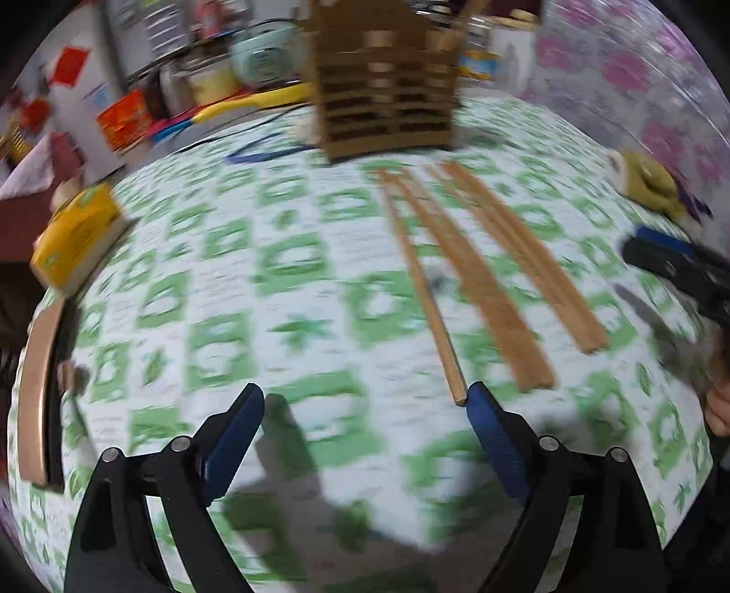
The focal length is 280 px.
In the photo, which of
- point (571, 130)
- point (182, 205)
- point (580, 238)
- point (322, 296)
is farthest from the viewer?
point (571, 130)

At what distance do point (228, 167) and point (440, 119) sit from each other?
9.28 inches

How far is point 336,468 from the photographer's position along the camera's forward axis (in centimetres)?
10.2

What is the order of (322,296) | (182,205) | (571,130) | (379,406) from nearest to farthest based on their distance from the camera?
1. (379,406)
2. (322,296)
3. (182,205)
4. (571,130)

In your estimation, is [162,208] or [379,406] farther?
[162,208]

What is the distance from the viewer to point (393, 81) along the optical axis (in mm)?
190

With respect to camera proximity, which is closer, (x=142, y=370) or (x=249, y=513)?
(x=249, y=513)

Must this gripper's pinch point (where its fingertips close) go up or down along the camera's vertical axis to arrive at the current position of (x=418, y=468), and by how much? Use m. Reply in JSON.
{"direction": "down", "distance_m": 0.030}

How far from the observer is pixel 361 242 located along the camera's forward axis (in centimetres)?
17.6

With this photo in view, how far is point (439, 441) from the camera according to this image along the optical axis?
0.350ft

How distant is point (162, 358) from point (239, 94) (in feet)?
2.898

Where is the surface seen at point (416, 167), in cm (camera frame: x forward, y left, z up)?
(23.4, -4.6, 13.3)

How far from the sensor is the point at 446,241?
174 millimetres

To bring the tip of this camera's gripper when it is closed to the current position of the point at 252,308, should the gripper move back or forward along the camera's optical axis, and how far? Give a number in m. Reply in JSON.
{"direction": "forward", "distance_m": 0.019}

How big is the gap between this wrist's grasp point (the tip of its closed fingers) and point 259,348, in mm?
56

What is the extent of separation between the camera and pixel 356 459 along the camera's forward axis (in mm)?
104

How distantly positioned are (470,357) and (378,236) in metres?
0.097

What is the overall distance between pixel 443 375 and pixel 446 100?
26.0 centimetres

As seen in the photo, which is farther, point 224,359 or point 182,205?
point 182,205

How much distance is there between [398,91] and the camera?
19.9 cm

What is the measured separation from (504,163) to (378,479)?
303 mm

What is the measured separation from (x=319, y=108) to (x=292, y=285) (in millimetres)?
168

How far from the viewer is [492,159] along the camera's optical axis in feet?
0.807

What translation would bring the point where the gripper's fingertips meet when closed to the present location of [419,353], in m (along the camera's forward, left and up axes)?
(0.001, -0.026, 0.014)

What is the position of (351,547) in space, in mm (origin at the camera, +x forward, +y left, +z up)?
(81, 6, -93)

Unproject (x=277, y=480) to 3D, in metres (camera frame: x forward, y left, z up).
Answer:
(0.098, 0.037, -0.071)

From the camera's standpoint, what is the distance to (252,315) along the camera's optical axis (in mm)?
146
